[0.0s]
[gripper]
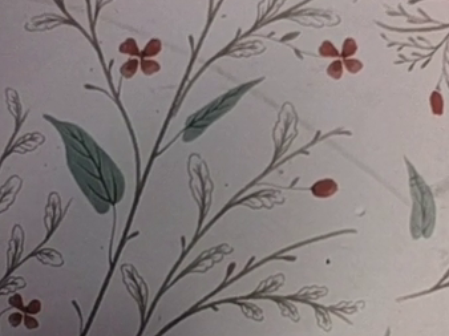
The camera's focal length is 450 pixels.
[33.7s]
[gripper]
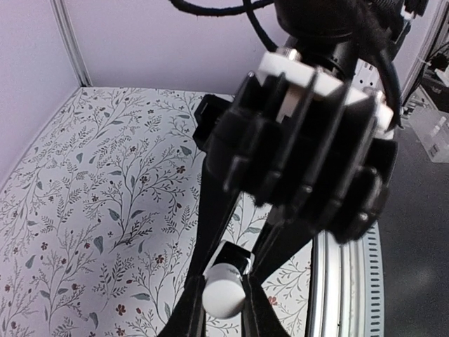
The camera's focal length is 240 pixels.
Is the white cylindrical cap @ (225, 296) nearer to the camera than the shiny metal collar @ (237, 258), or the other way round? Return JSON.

{"estimate": "white cylindrical cap"}

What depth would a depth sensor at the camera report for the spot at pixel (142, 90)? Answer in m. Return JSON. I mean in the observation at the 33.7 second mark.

{"estimate_m": 0.639}

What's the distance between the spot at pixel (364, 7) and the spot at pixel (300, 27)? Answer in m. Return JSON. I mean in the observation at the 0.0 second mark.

{"estimate_m": 0.024}

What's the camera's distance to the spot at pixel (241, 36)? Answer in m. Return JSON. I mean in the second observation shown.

{"estimate_m": 0.536}

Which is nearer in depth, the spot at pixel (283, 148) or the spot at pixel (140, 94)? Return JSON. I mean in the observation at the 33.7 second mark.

{"estimate": "spot at pixel (283, 148)"}

